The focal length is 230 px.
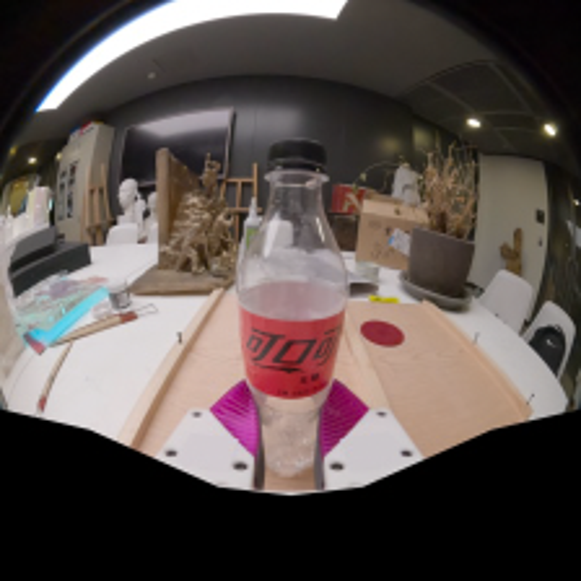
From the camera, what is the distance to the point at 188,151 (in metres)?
1.975

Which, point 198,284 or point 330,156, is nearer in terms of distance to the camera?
point 198,284

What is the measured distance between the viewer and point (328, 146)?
86.07 inches

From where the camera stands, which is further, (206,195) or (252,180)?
(252,180)

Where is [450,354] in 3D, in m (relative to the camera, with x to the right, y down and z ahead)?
(0.300, 0.123, 0.339)

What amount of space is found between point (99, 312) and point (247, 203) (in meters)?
2.238

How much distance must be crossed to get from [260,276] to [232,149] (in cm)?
262.7

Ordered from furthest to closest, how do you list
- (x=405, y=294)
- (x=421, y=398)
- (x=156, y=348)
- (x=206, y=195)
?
(x=206, y=195)
(x=405, y=294)
(x=156, y=348)
(x=421, y=398)

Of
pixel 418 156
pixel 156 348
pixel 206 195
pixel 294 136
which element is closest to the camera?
pixel 156 348

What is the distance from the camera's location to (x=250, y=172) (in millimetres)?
2232

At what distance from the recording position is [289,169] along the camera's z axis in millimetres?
85

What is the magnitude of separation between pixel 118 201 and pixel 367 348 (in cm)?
327.6

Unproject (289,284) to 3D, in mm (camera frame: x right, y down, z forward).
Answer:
(-1, -2, 85)

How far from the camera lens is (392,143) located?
7.219ft

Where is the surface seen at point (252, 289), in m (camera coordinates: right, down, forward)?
(-0.016, 0.000, 0.089)

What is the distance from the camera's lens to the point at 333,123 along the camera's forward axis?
2.075 m

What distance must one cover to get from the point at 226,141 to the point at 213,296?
2279mm

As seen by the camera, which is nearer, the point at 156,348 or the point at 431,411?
the point at 431,411

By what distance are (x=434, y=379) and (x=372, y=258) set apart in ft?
2.255

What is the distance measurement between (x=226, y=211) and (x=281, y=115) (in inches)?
86.21

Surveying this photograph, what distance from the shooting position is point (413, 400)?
24.4 centimetres

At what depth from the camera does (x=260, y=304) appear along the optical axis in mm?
89

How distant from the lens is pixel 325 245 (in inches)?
3.56
